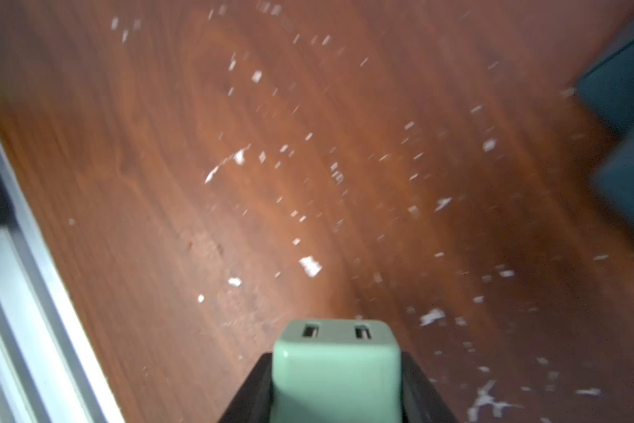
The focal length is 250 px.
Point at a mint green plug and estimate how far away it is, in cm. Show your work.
Location: (337, 359)
Edge pixels: (272, 384), (400, 384)
Span in pixels = 400 - 272 = 128 px
Real span ~ 3.8 cm
Depth = focal length * real span / span in pixels = 250 * 3.8 / 128 = 7.4 cm
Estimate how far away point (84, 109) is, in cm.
17.1
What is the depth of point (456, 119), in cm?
17.2
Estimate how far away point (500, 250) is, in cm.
16.3
